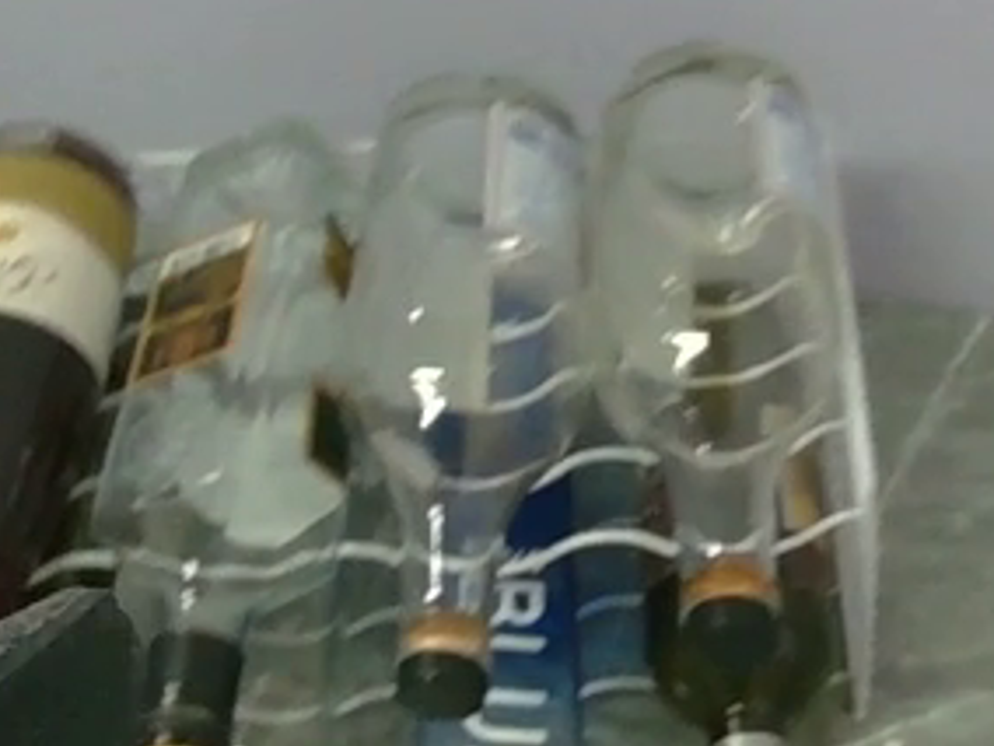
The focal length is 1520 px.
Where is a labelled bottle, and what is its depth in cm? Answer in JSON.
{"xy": [460, 344], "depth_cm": 53.2}
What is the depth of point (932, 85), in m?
0.677
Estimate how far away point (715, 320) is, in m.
0.579
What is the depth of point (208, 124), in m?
0.803
